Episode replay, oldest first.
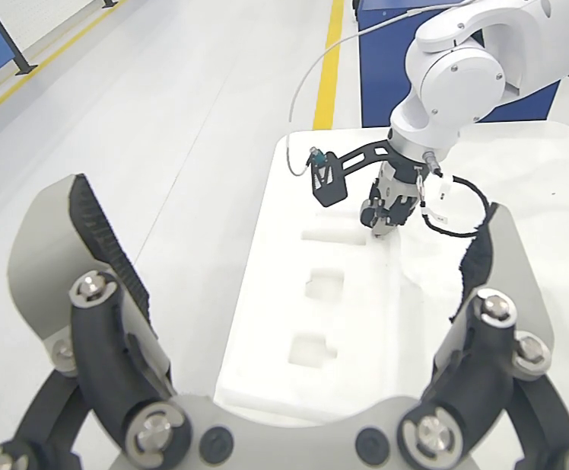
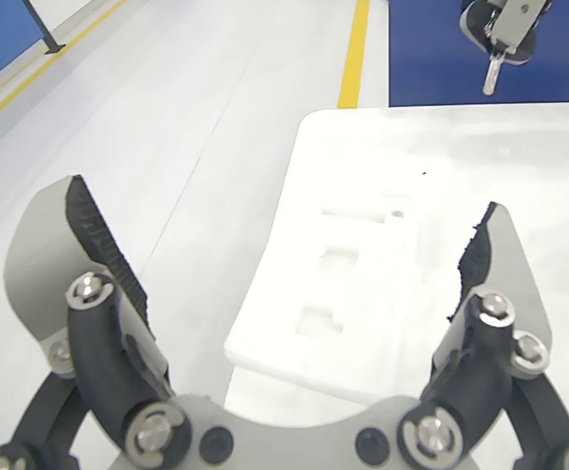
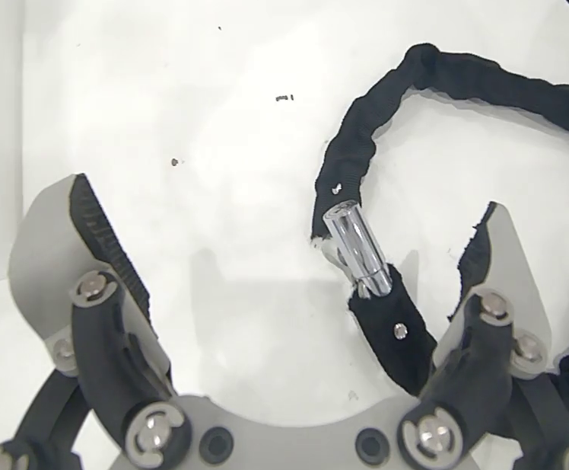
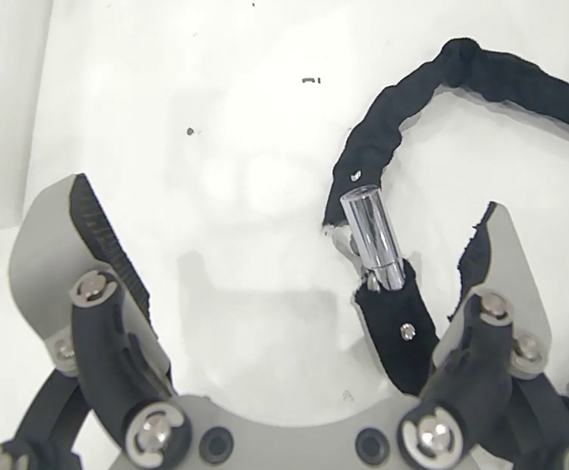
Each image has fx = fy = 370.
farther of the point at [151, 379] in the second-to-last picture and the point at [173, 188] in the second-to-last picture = The point at [173, 188] in the second-to-last picture.
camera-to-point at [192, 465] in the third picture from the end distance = 0.06 m.
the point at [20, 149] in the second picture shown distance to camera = 2.06 m.
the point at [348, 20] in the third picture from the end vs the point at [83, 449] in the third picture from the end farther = The point at [348, 20] in the third picture from the end.
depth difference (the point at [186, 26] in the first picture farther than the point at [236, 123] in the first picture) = 0.98 m.
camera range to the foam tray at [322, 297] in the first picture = 0.50 m.
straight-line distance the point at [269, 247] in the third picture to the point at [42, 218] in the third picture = 0.13 m.
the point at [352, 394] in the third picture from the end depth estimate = 0.40 m.
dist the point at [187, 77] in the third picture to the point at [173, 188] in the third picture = 0.08 m.
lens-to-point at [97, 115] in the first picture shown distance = 2.19 m.
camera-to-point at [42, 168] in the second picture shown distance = 1.89 m.
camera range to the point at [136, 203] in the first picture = 1.63 m.
